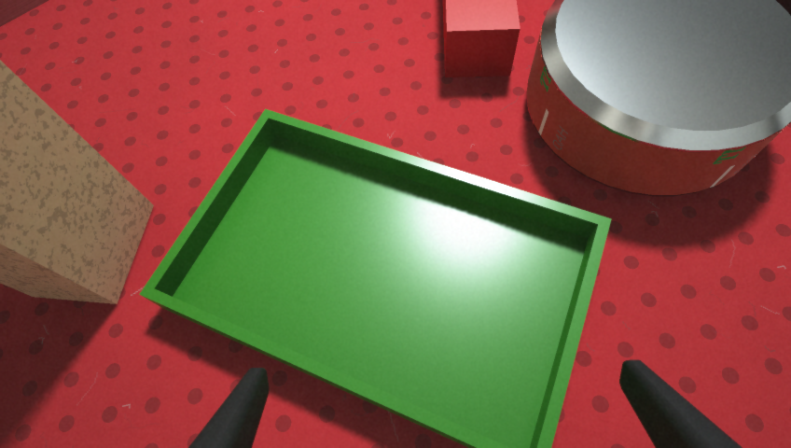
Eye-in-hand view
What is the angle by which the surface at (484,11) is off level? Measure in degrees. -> 0
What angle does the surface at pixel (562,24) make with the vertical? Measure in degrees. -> 90
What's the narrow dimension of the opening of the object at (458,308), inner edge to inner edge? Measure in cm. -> 7.2
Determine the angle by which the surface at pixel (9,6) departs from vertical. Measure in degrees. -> 0
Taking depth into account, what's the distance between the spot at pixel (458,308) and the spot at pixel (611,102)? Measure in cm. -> 7.9
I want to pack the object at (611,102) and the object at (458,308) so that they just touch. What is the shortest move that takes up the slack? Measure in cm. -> 1.8
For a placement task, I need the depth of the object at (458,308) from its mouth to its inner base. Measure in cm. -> 1.1
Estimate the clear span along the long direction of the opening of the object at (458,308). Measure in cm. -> 12.1
